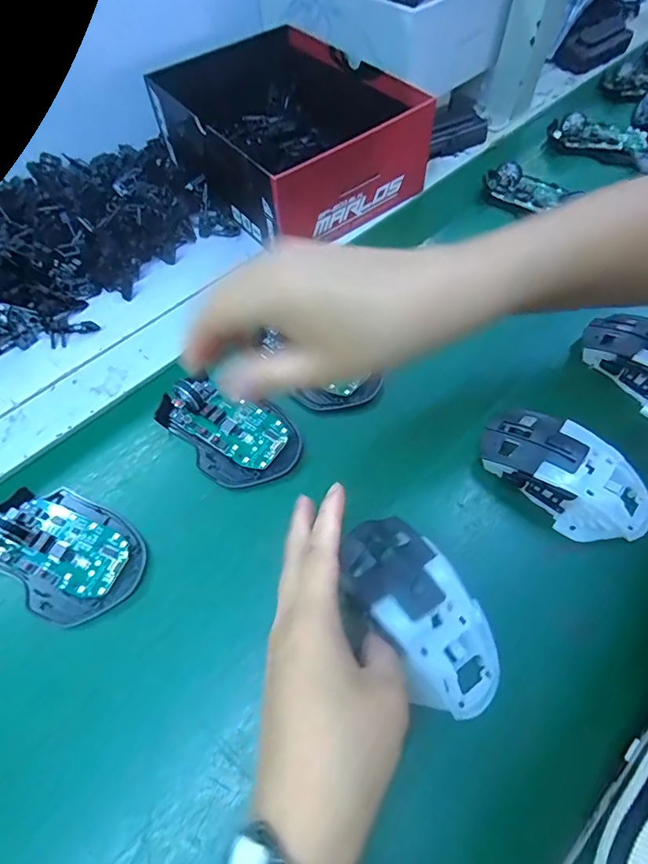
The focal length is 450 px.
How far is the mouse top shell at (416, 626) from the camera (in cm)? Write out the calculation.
Edge pixels: (351, 529), (479, 716)
Actual size ≈ 13.0 cm
Size in the image = sqrt((479 - 351)^2 + (716 - 529)^2) = 227 px
Distance = focal length * actual size / size in the image = 450 * 13.0 / 227 = 25.8 cm
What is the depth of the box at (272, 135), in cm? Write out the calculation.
Edge pixels: (155, 115), (435, 115)
Actual size ≈ 29.5 cm
Size in the image = 435 - 155 = 280 px
Distance = focal length * actual size / size in the image = 450 * 29.5 / 280 = 47.4 cm
